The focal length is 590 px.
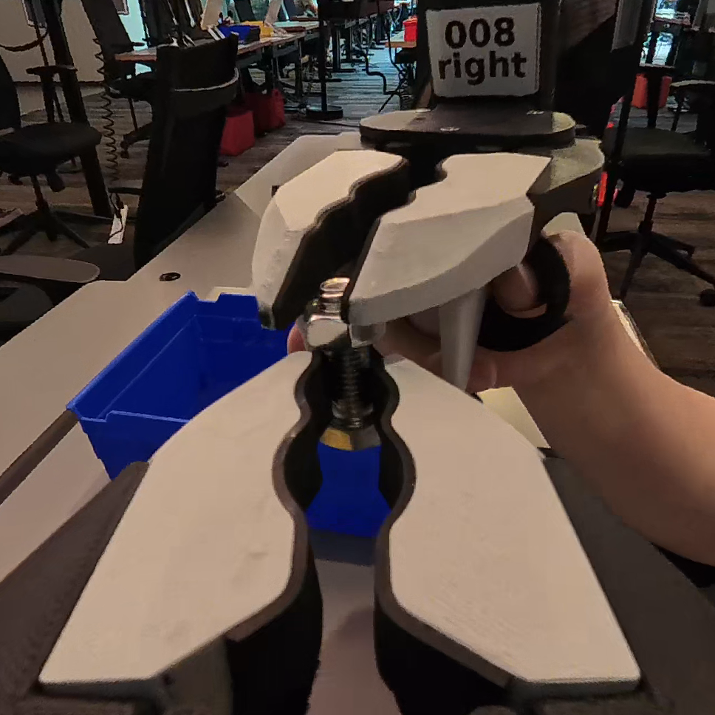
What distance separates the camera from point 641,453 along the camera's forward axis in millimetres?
345

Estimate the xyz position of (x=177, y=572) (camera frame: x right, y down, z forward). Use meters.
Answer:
(-0.023, 0.028, 0.074)

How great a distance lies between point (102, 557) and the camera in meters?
0.08

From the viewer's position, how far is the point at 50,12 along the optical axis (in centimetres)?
283.0

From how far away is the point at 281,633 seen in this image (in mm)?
68

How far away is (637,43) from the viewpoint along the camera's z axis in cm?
182.1

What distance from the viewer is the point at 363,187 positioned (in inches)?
6.41

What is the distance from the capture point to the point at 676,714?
5.8 cm

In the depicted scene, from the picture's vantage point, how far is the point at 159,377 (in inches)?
21.29

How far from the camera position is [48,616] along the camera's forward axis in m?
0.07
